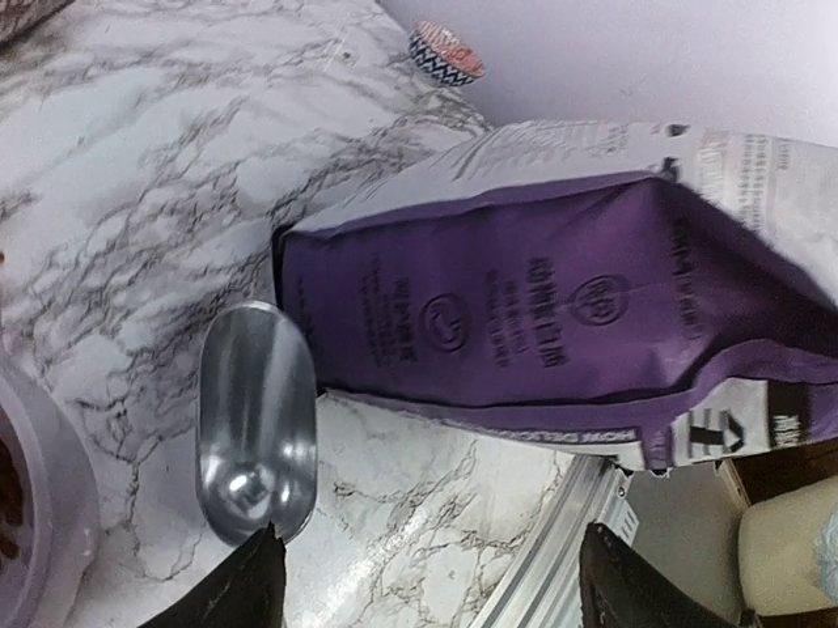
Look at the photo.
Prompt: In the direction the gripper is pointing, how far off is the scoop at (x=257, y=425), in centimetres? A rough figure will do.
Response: Roughly 9 cm.

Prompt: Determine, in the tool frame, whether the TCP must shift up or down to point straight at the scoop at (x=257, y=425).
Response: Down.

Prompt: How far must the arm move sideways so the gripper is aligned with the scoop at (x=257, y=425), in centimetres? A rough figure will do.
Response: Left: 8 cm.

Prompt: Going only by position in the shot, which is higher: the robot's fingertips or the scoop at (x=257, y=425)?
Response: The scoop at (x=257, y=425).

